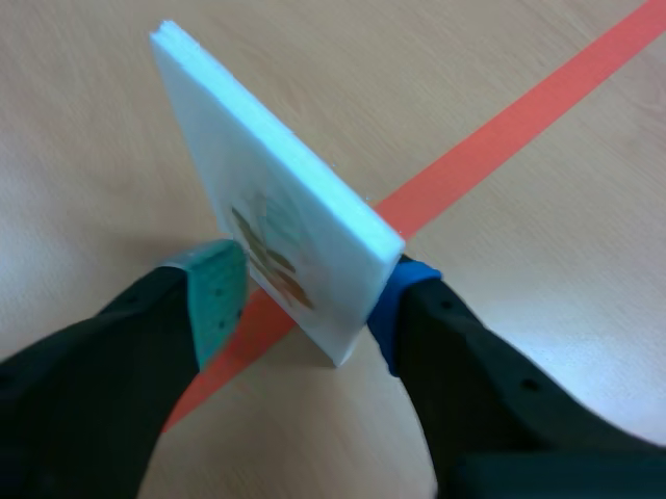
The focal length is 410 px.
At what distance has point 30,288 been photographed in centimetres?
15.4

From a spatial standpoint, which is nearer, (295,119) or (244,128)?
(244,128)

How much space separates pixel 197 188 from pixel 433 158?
0.348ft

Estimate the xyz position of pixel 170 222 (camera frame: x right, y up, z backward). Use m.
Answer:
(-0.070, 0.010, -0.168)

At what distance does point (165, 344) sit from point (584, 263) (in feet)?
0.549

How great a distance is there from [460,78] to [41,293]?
211 millimetres

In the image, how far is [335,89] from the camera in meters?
0.198

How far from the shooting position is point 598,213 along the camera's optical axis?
18.1 cm

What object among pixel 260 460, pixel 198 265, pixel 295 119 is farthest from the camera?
pixel 295 119

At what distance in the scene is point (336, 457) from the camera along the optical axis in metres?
0.140

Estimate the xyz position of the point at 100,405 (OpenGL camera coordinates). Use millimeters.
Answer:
(-36, -24, -60)

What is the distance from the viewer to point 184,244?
0.540 feet

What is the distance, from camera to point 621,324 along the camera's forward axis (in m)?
0.163

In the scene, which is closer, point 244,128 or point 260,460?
point 244,128

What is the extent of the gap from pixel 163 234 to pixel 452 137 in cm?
13.6

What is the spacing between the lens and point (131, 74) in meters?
0.195

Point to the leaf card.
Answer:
(282, 177)

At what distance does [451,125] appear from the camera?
7.65 inches
